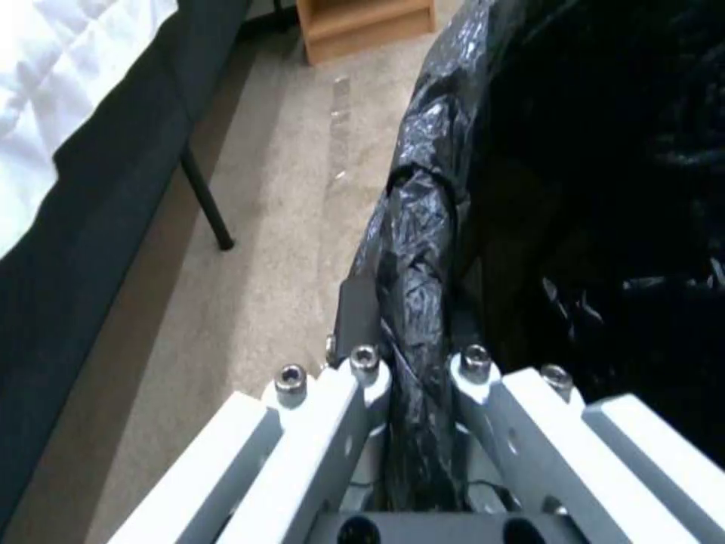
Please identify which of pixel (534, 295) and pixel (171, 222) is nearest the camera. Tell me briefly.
The closer one is pixel (534, 295).
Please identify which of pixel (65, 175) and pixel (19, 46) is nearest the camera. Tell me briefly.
The closer one is pixel (19, 46).
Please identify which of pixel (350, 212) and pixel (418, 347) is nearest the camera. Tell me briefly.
The closer one is pixel (418, 347).
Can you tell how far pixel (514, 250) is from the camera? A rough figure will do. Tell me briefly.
About 8in from the camera.
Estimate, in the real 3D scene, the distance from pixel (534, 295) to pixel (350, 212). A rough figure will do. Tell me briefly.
That's roughly 21in.
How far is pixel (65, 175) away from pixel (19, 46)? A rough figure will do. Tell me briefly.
Straight line: 4in.
